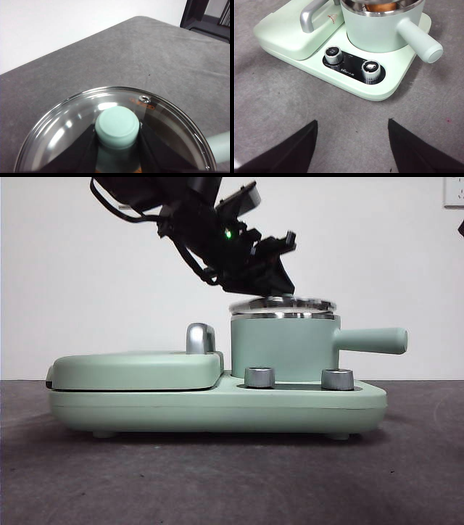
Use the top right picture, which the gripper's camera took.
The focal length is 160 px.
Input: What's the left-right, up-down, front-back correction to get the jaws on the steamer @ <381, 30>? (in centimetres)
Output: right 5.0; up 5.9; forward 19.0
